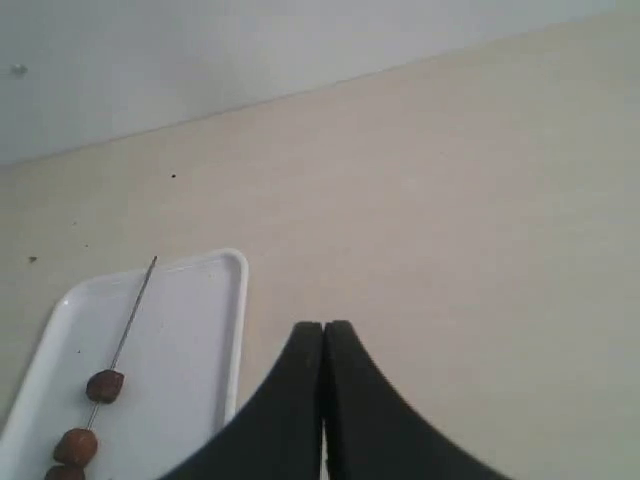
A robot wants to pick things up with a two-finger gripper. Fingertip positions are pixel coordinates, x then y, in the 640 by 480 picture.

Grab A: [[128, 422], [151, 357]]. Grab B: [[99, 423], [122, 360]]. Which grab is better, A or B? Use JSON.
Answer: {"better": "B", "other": "misses"}

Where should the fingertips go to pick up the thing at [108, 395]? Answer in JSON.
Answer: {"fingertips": [[88, 418], [133, 364]]}

